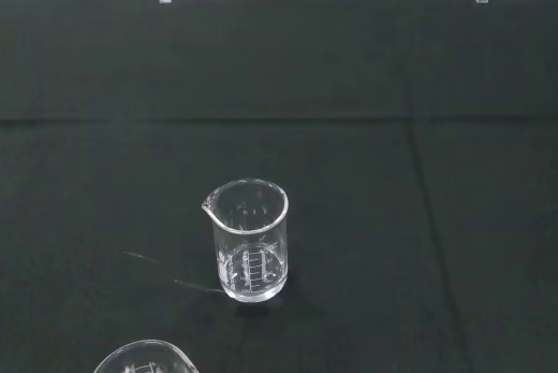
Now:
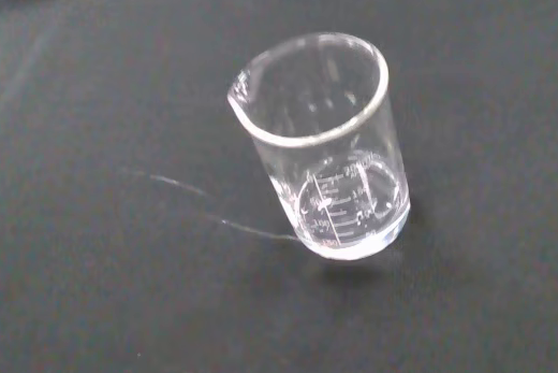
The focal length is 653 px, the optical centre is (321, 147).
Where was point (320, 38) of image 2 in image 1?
[255, 180]
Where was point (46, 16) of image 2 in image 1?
[33, 138]
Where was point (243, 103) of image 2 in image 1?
[210, 209]
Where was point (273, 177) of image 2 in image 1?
[219, 251]
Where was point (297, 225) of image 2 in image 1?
[228, 280]
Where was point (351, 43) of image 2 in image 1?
[271, 185]
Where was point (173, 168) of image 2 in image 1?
[141, 247]
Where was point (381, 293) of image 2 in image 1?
[271, 320]
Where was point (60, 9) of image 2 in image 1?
[44, 134]
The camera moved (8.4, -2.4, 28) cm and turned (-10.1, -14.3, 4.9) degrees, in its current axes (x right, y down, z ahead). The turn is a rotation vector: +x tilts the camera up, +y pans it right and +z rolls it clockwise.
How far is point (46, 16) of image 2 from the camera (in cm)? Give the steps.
Match in image 1: (33, 138)
Lens distortion: small
Without the rotation = (33, 138) rotated by (10.1, 14.3, -4.9) degrees = (205, 43)
Shift in x = 205 - 46 = 159 px
Pixels from centre = 205 - 321 = -116 px
Depth = (focal length · move right - pixels from centre · move ahead) / shift = (653 · 8.4 - (-116) · 28) / 159 = (5485.2 - (-3248)) / 159 = 8733.2 / 159 = 54.9 cm
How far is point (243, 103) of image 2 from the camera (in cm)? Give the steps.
Match in image 1: (210, 209)
Lens distortion: small
Without the rotation = (210, 209) rotated by (10.1, 14.3, -4.9) degrees = (375, 95)
Shift in x = 375 - 243 = 132 px
Pixels from centre = 375 - 321 = 54 px
Depth = (focal length · move right - pixels from centre · move ahead) / shift = (653 · 8.4 - 54 · 28) / 132 = (5485.2 - 1512) / 132 = 3973.2 / 132 = 30.1 cm
